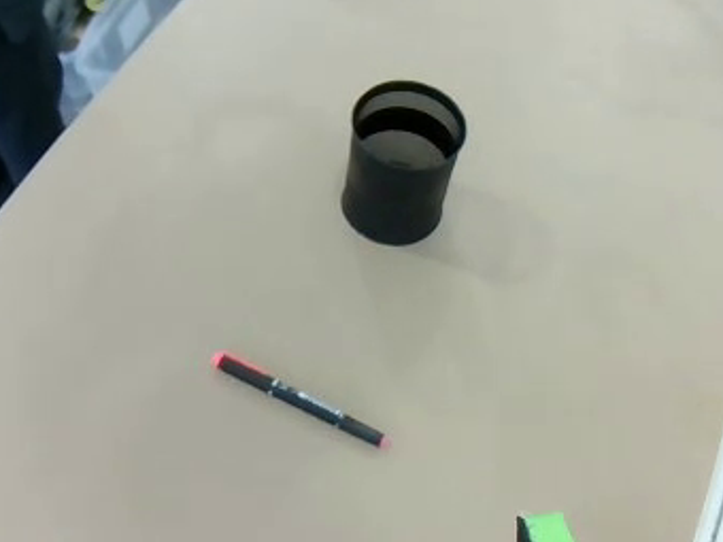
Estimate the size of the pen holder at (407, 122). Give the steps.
Real span ≈ 12.3 cm
Opposite edges: (393, 242), (413, 84)
Span in pixels = sqrt((413 - 393)^2 + (242 - 84)^2) = 159 px
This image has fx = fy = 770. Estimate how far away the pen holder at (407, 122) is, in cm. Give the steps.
Depth = focal length * real span / span in pixels = 770 * 12.3 / 159 = 59.6 cm
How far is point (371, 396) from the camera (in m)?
0.547
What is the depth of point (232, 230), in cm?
60.4
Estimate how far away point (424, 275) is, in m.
0.591
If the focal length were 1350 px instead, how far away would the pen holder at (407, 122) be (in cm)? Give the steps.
Depth = focal length * real span / span in pixels = 1350 * 12.3 / 159 = 104.4 cm
